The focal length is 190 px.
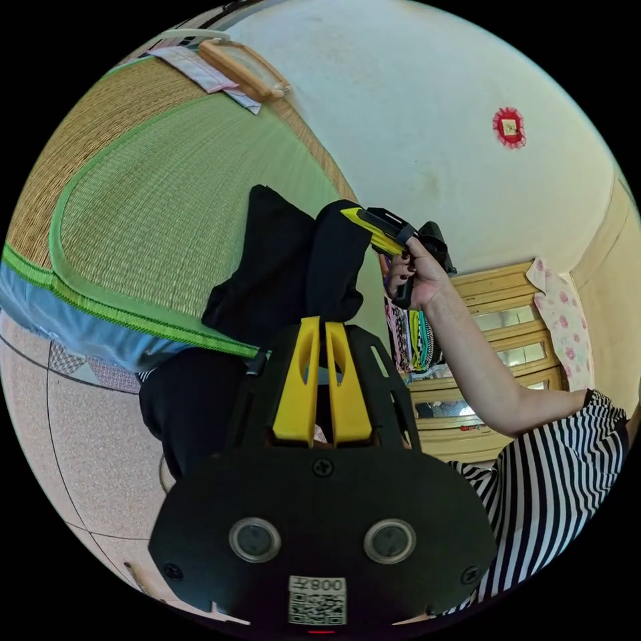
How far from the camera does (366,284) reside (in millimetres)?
1170

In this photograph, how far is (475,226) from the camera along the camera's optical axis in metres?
1.510

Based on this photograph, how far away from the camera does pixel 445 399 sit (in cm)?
211.9

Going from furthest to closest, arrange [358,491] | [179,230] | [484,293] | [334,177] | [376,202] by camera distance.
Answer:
[484,293] → [376,202] → [334,177] → [179,230] → [358,491]

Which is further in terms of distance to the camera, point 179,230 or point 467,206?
point 467,206

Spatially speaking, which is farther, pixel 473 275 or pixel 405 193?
pixel 473 275

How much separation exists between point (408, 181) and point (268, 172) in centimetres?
138.3

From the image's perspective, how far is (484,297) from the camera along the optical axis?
206.8 cm

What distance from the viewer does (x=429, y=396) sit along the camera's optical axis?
2.254 meters

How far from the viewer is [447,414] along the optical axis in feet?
6.694

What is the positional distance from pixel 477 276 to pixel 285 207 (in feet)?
9.928

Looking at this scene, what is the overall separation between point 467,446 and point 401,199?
294.3 cm

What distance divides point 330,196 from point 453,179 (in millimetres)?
1230

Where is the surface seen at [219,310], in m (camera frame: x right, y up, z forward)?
(-0.162, 0.024, 0.269)

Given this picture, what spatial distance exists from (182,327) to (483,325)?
3.097 metres

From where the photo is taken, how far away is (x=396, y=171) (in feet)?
3.773

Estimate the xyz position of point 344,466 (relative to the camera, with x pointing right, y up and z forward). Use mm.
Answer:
(7, -43, 47)

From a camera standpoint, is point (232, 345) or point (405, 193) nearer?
point (232, 345)

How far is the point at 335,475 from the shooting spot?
1.79 inches

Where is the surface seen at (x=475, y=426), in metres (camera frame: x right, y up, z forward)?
(1.984, -1.317, 1.722)

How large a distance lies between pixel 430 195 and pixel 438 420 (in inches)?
104.47

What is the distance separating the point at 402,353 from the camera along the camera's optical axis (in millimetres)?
1392

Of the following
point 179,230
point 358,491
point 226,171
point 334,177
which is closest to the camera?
point 358,491
